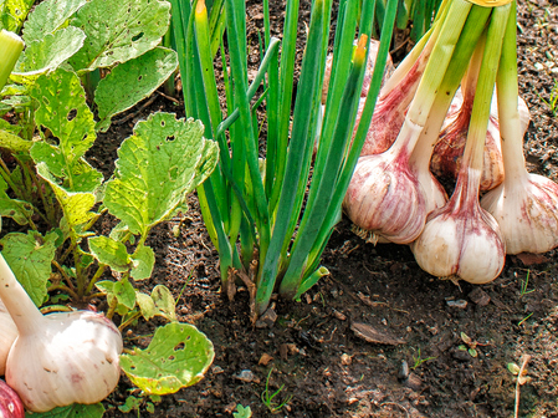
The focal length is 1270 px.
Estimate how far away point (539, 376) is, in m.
0.56
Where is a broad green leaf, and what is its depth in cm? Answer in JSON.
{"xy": [158, 171], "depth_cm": 51.4}
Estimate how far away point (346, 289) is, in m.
0.58
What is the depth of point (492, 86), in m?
0.57
